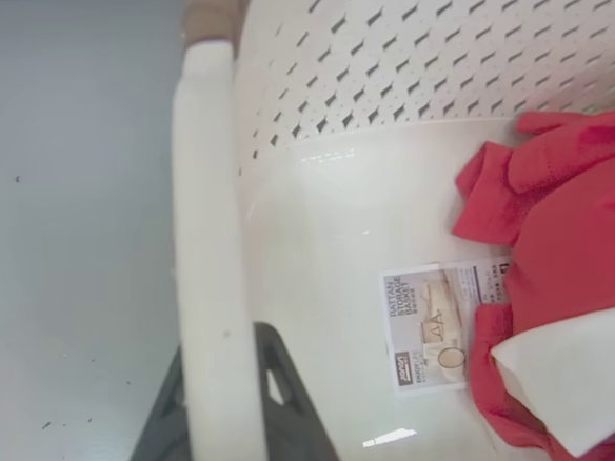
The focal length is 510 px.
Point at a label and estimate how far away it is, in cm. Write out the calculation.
Pixel: (433, 294)
Edges: (444, 264), (457, 388)
Size in the image = √((457 - 444)² + (388 - 264)²) = 125 px
Physical size ≈ 6.3 cm
Depth = focal length · physical size / size in the image = 510 · 6.3 / 125 = 25.7 cm
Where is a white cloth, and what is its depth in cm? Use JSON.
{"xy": [592, 367], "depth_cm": 20.1}
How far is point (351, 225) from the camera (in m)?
0.26
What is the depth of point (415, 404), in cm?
25.5
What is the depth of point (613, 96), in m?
0.23
